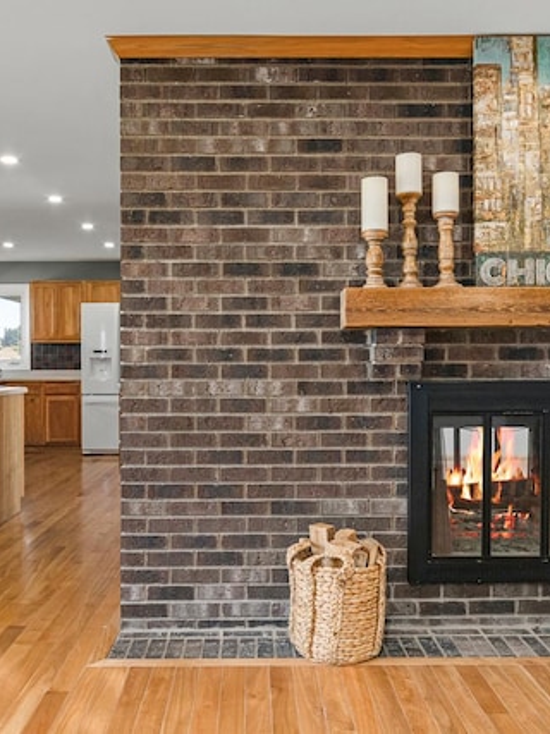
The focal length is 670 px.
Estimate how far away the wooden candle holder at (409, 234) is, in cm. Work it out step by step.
Opposite edges: (408, 192), (411, 288)
Physical span ~ 36.2 cm
Span in the image = sqrt((411 - 408)**2 + (288 - 192)**2) = 96 px
Depth = focal length * physical span / span in the image = 670 * 36.2 / 96 = 252.6 cm
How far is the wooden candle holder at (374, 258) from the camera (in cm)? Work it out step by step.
Opposite edges: (374, 229), (374, 288)
Physical span ~ 22.0 cm
Span in the image = 288 - 229 = 59 px
Depth = focal length * physical span / span in the image = 670 * 22.0 / 59 = 249.8 cm
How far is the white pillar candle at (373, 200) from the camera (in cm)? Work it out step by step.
Opposite edges: (374, 175), (374, 231)
Physical span ~ 20.7 cm
Span in the image = 231 - 175 = 56 px
Depth = focal length * physical span / span in the image = 670 * 20.7 / 56 = 247.7 cm
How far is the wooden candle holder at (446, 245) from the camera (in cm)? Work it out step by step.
Opposite edges: (446, 212), (448, 287)
Physical span ~ 28.5 cm
Span in the image = sqrt((448 - 446)**2 + (287 - 212)**2) = 75 px
Depth = focal length * physical span / span in the image = 670 * 28.5 / 75 = 254.6 cm
